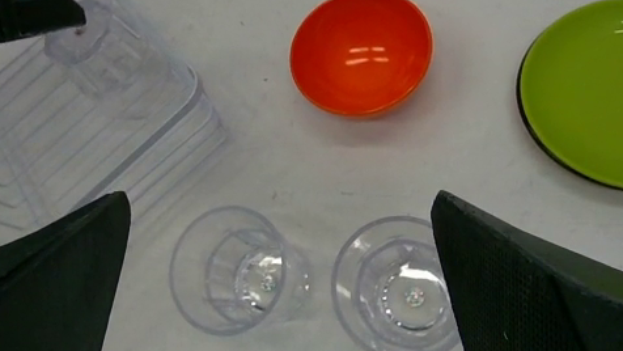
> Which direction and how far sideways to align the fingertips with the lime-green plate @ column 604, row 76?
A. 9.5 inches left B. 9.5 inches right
B.
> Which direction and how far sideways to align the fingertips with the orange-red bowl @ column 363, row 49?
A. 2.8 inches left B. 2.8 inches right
B.
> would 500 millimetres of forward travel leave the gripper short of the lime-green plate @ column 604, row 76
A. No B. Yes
A.
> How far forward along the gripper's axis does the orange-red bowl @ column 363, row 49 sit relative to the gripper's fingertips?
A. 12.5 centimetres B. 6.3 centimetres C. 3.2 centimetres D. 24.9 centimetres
D.
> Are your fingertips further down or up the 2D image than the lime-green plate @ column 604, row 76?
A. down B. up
A.
